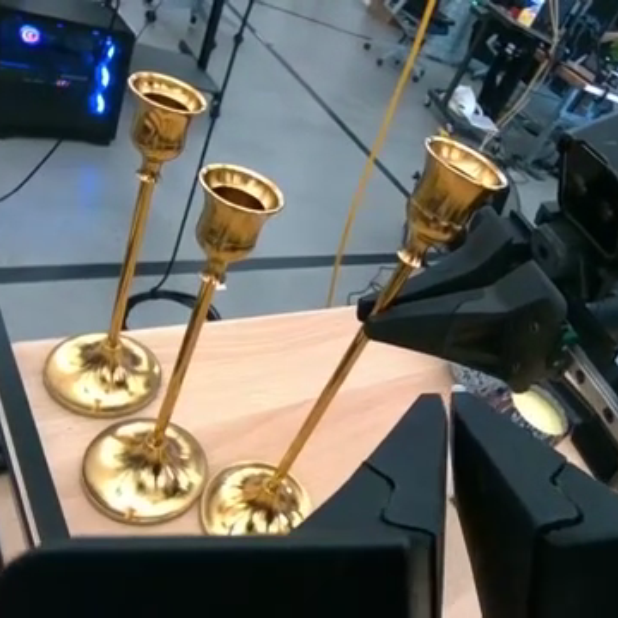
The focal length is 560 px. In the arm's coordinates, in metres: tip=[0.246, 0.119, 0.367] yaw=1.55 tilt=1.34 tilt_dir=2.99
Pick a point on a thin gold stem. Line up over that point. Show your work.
Thin gold stem: at (148, 172)
Where the gripper would land: below the image
Offset right in the image: about -0.104 m
Offset up in the image: about 0.183 m
Image right, in the arm's axes = (cos(yaw), sin(yaw)) = (cos(1.55), sin(1.55)) = (0.021, 1.000)
Image up, in the arm's axes = (-sin(yaw), cos(yaw)) = (-1.000, 0.021)
Move = offset right * image right + offset up * image up = -0.104 * (0.021, 1.000) + 0.183 * (-1.000, 0.021) = (-0.185, -0.100) m
Goal = tip + move = (0.246, 0.119) + (-0.185, -0.100) = (0.061, 0.019) m
Length of the move = sqrt((-0.185)^2 + (-0.100)^2) = 0.210 m
Already lined up (within 0.02 m)? 0.210 >= 0.02, so no
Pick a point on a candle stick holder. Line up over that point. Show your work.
Candle stick holder: at (143, 466)
Where the gripper would land: below the image
Offset right in the image: about -0.051 m
Offset up in the image: about 0.124 m
Image right, in the arm's axes = (cos(yaw), sin(yaw)) = (cos(1.55), sin(1.55)) = (0.021, 1.000)
Image up, in the arm's axes = (-sin(yaw), cos(yaw)) = (-1.000, 0.021)
Move = offset right * image right + offset up * image up = -0.051 * (0.021, 1.000) + 0.124 * (-1.000, 0.021) = (-0.125, -0.048) m
Goal = tip + move = (0.246, 0.119) + (-0.125, -0.048) = (0.121, 0.071) m
Length of the move = sqrt((-0.125)^2 + (-0.048)^2) = 0.134 m
Already lined up (within 0.02 m)? 0.134 >= 0.02, so no
